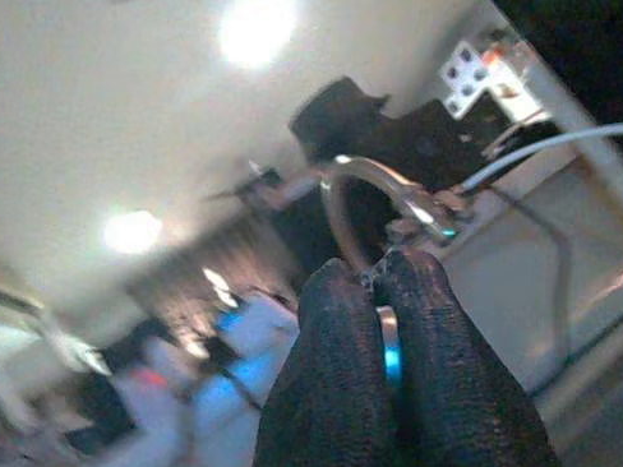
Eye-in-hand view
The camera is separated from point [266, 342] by 20.8in.
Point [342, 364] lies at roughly 2.7in from the camera.
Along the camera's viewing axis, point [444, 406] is 2.4in out.
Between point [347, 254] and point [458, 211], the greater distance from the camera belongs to point [347, 254].
